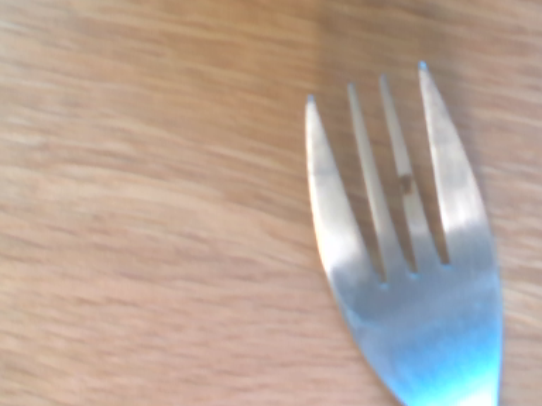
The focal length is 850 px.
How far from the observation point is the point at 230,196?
155 mm

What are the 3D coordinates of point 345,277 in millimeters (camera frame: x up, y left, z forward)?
(-13, -13, 155)

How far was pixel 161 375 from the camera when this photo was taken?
0.158 m

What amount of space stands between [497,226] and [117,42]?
0.076 m

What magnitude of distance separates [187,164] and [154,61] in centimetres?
1.9

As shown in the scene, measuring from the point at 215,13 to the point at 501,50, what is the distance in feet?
0.170

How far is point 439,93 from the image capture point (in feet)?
0.501

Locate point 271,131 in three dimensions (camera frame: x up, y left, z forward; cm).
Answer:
(1.3, 0.0, 15.4)

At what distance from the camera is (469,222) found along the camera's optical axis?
15.4 centimetres

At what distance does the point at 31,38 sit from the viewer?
6.04 inches

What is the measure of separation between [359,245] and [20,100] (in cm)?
6.6

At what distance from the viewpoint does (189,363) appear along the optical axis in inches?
6.22

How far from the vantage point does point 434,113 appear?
0.153 m

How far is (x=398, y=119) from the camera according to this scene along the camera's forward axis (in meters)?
0.153

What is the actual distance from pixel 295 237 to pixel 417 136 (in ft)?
0.094

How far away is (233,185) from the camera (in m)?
0.155

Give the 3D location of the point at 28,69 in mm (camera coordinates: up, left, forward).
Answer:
(24, 43, 154)
